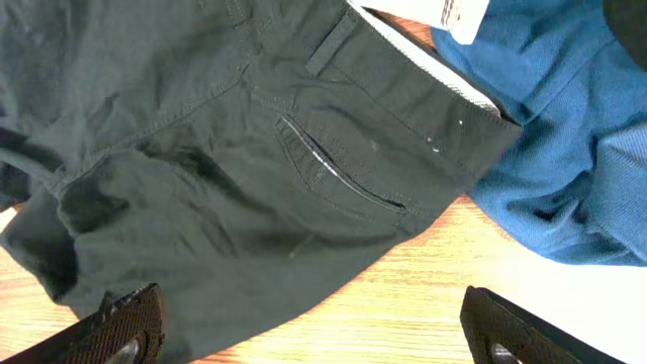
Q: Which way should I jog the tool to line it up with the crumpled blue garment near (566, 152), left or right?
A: It's right for the crumpled blue garment near (566, 152).
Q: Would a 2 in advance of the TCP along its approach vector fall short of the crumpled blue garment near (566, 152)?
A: Yes.
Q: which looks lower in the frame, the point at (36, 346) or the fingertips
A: The point at (36, 346) is lower in the frame.
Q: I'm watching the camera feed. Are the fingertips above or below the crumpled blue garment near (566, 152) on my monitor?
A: The fingertips appear below the crumpled blue garment near (566, 152) in the 2D image.
